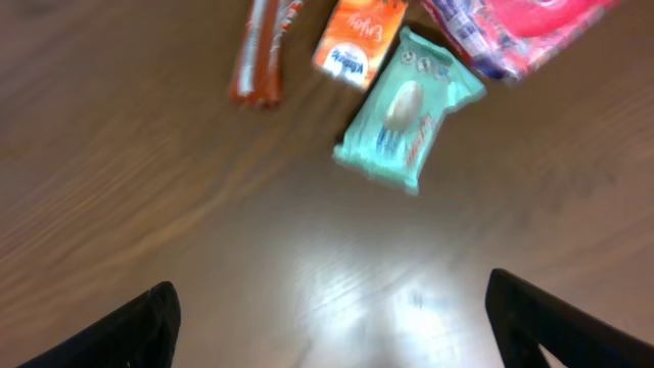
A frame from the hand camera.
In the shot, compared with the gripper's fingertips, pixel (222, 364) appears lower.
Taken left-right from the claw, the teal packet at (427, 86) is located 80 millimeters to the right.
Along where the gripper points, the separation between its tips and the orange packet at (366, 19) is 218 millimeters.
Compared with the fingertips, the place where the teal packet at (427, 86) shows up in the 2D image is higher.
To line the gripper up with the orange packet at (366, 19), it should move 32 millimeters to the right and 80 millimeters up.
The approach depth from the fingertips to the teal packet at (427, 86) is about 196 millimeters.
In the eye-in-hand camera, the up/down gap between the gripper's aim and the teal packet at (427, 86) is 32 millimeters up.
